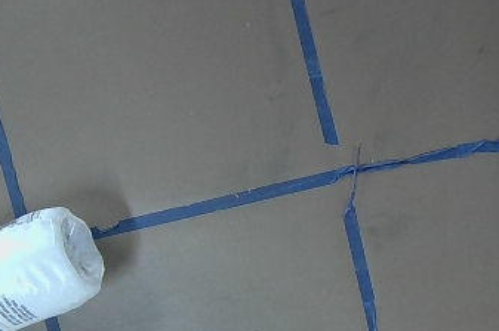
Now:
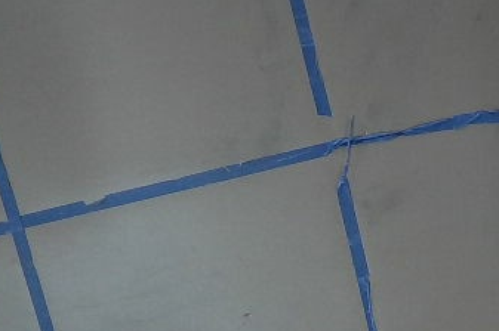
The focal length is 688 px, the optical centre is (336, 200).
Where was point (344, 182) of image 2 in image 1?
[350, 209]
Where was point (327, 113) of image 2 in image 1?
[335, 141]
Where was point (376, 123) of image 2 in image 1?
[382, 151]
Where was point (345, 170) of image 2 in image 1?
[352, 197]
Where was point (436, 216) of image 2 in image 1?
[440, 242]
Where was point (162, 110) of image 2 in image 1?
[174, 138]
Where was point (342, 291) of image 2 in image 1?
[348, 315]
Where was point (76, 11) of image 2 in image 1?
[92, 42]
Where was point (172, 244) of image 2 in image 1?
[182, 268]
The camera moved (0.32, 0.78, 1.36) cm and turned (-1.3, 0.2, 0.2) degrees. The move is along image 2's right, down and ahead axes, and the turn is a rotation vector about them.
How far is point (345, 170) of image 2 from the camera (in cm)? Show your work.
In image 1: (352, 197)
Lens distortion: small
With the camera's turn undone = (352, 197) rotated by (1.3, -0.2, -0.2) degrees = (350, 181)
Shift in y = 181 - 170 = 11 px
Pixels from centre = 181 - 200 = -19 px
Depth = (focal length * move down - pixels from centre * move ahead) / shift = (688 * 0.78 - (-19) * 1.36) / 11 = (536.64 - (-25.84)) / 11 = 562.48 / 11 = 51.1 cm
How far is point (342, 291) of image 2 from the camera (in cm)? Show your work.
In image 1: (348, 315)
Lens distortion: small
With the camera's turn undone = (348, 315) rotated by (1.3, -0.2, -0.2) degrees = (346, 299)
Shift in y = 299 - 291 = 8 px, too small to triangulate
Depth: about 52.5 cm
